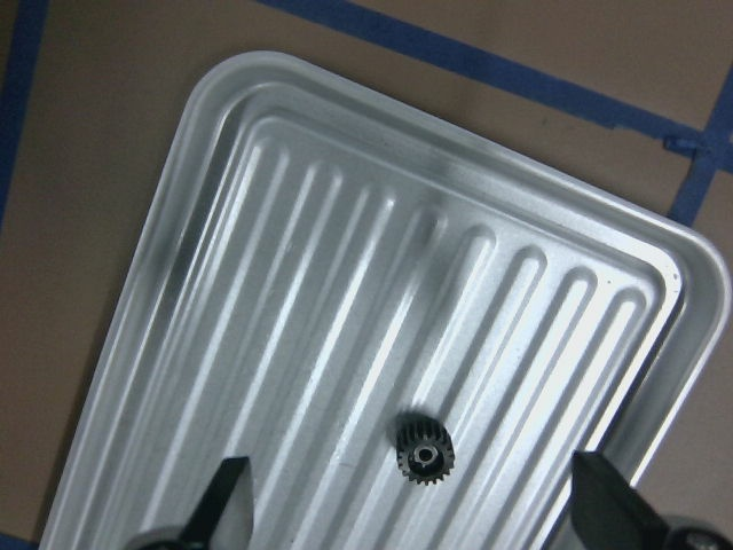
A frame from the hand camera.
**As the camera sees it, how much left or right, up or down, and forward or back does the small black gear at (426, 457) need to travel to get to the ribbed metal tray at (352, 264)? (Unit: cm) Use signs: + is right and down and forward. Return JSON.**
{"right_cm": -2.7, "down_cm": -7.2, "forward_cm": -0.7}

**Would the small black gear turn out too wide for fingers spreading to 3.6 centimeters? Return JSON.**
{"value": false}

